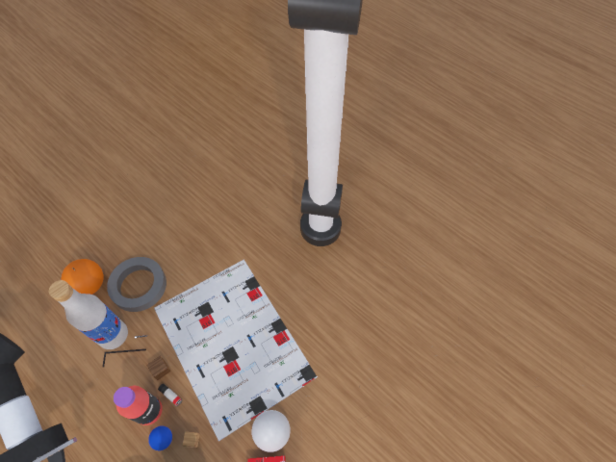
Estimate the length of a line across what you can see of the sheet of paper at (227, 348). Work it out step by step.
Actual size: about 20.6 cm
Edges: (187, 374), (278, 316)
Size in the image = sqrt((278 - 187)^2 + (374 - 316)^2) = 108 px
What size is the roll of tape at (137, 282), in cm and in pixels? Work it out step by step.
Actual size: about 11.3 cm
Edges: (116, 304), (157, 263)
Size in the image = sqrt((157 - 116)^2 + (304 - 263)^2) = 58 px
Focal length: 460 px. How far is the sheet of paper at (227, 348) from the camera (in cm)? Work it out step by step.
Depth = focal length * actual size / size in the image = 460 * 20.6 / 108 = 87.7 cm
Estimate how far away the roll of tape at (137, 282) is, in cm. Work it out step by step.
Depth = focal length * actual size / size in the image = 460 * 11.3 / 58 = 89.6 cm
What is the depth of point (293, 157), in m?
1.147
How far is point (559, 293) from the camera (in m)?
0.963
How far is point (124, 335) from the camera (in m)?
0.902
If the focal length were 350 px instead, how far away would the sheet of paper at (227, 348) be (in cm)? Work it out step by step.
Depth = focal length * actual size / size in the image = 350 * 20.6 / 108 = 66.8 cm
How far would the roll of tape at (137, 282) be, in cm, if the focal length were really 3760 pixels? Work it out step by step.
Depth = focal length * actual size / size in the image = 3760 * 11.3 / 58 = 732.6 cm
